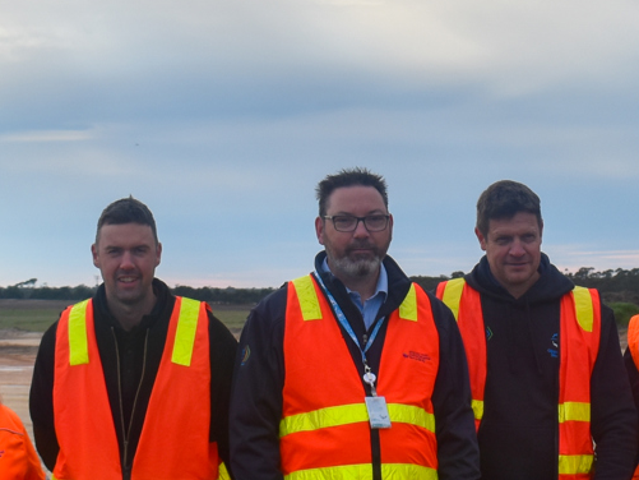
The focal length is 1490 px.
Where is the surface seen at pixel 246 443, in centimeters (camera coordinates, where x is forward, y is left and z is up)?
(454, 22, -62)

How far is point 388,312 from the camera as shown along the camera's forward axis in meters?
4.63

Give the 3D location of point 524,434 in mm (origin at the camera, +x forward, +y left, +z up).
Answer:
(4770, -669, -634)

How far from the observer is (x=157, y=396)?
4.66 m

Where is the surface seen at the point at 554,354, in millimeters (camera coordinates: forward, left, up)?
(4834, -774, -378)

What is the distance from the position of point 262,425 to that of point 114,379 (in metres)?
0.51

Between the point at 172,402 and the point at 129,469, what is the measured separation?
0.79 ft

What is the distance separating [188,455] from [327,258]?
75cm

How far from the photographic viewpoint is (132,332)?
476 cm

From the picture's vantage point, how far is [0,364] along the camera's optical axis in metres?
45.8

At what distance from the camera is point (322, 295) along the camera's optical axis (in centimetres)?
467

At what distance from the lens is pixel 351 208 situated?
15.4ft

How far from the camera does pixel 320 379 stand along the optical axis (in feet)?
14.9

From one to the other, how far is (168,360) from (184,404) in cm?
14

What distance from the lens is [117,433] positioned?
464cm

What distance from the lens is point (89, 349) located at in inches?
186
